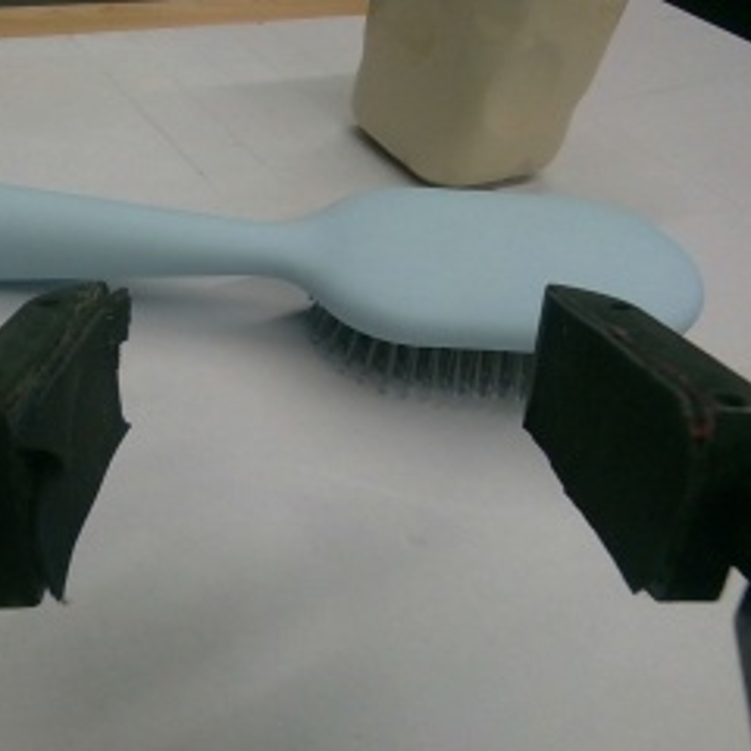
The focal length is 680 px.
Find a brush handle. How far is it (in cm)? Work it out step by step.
Location: (20, 233)
Edges: (120, 201), (120, 276)
Size in pixels = 276 - 201 = 75 px
True size ≈ 2.2 cm
Depth = focal length · true size / size in pixels = 680 · 2.2 / 75 = 19.9 cm
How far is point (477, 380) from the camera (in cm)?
21.0
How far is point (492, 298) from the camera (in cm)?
18.7
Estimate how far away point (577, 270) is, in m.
0.19
